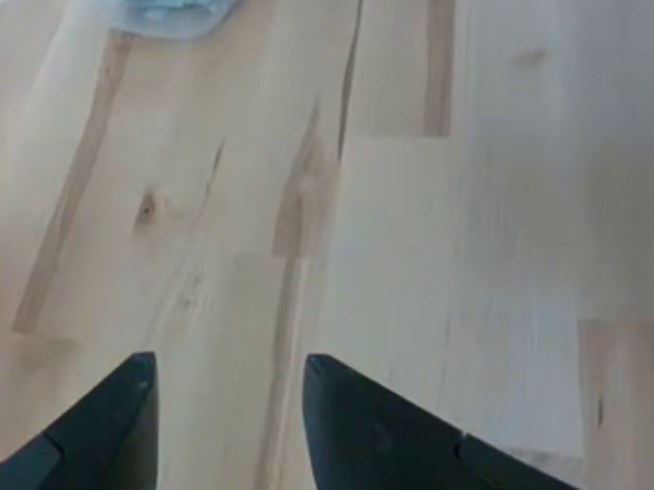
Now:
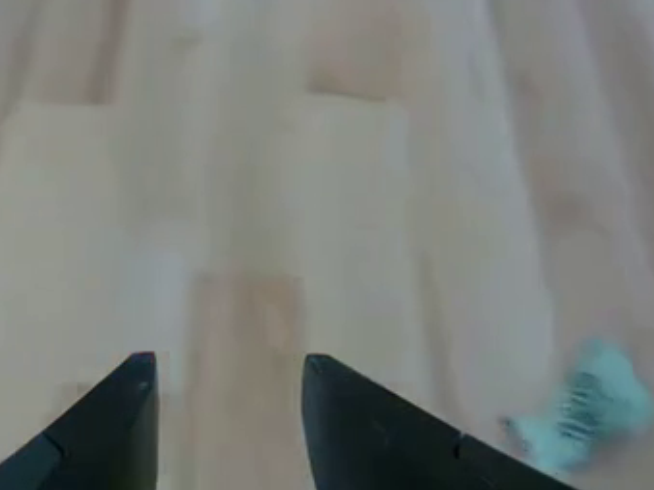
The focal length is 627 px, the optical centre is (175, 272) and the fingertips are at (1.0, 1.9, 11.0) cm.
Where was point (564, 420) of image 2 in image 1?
out of view
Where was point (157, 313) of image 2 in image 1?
[542, 361]
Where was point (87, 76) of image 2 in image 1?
[421, 106]
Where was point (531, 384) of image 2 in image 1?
out of view
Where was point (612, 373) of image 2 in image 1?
out of view
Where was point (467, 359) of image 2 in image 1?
out of view
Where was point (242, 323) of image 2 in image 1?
[653, 376]
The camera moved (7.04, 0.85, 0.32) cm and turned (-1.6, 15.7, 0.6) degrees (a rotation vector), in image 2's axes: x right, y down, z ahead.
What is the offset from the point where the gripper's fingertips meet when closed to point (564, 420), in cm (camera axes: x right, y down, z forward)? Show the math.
In image 1: out of view, so can't triangulate
Estimated depth ≈ 20.9 cm
Right of the camera = (x - centre x) * depth / focal length = (564 - 175) * 20.9 / 627 = 13.0 cm
Down from the camera = (y - centre y) * depth / focal length = (420 - 272) * 20.9 / 627 = 4.9 cm
Offset = (right, down, depth) - fingertips = (13.0, 4.9, 20.9) - (1.0, 1.9, 11.0) = (12.0, 3.0, 9.9) cm
Between the fingers? no
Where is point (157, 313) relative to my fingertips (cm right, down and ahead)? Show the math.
In image 1: (542, 361)
Lens distortion: small
Corrected for the turn = (542, 361) rotated by (1.6, -15.7, -0.6) degrees = (339, 332)
Disparity in x = 339 - 157 = 182 px
Pixels from centre = 339 - 175 = 164 px
Depth = (focal length * move right - pixels from centre * move ahead) / disparity = (627 * 7.04 - 164 * 0.32) / 182 = (4414.08 - 52.48) / 182 = 4361.6 / 182 = 24.0 cm
Right of the camera = (x - centre x) * depth / focal length = (157 - 175) * 24.0 / 627 = -0.7 cm
Down from the camera = (y - centre y) * depth / focal length = (313 - 272) * 24.0 / 627 = 1.6 cm
Offset = (right, down, depth) - fingertips = (-0.7, 1.6, 24.0) - (1.0, 1.9, 11.0) = (-1.7, -0.3, 13.0) cm
Between the fingers? no
